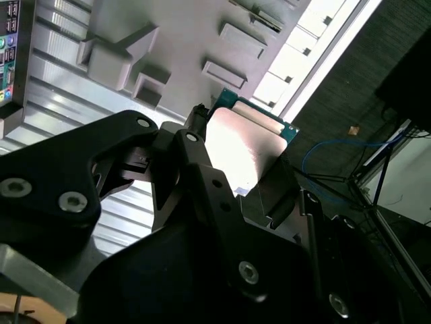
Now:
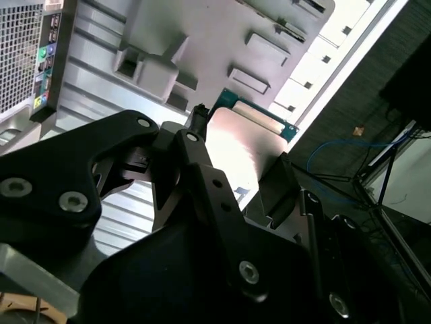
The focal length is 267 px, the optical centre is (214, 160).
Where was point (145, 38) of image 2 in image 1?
[113, 28]
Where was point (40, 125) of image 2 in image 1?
[2, 121]
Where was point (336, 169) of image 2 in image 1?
[331, 169]
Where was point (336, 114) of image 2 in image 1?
[331, 113]
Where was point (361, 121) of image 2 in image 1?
[356, 120]
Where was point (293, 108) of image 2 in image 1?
[274, 104]
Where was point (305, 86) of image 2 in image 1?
[285, 80]
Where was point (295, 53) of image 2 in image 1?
[272, 45]
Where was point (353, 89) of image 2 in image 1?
[347, 87]
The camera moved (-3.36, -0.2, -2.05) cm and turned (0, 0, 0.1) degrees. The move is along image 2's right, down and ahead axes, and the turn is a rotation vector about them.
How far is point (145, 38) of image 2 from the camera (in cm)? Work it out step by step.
In image 1: (113, 28)
Lens distortion: small
Corrected for the turn = (113, 28) rotated by (0, 0, -0.1) degrees = (113, 28)
Shift in x = 113 - 145 = -32 px
Pixels from centre = 113 - 214 = -101 px
Depth = (focal length * move right - pixels from centre * move ahead) / shift = (267 * (-3.36) - (-101) * (-2.05)) / (-32) = (-897.12 - 207.05) / (-32) = -1104.17 / (-32) = 34.5 cm
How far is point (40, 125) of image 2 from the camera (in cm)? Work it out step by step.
In image 1: (2, 121)
Lens distortion: small
Corrected for the turn = (2, 121) rotated by (0, 0, -0.1) degrees = (2, 121)
Shift in x = 2 - 40 = -38 px
Pixels from centre = 2 - 214 = -212 px
Depth = (focal length * move right - pixels from centre * move ahead) / shift = (267 * (-3.36) - (-212) * (-2.05)) / (-38) = (-897.12 - 434.6) / (-38) = -1331.72 / (-38) = 35.0 cm
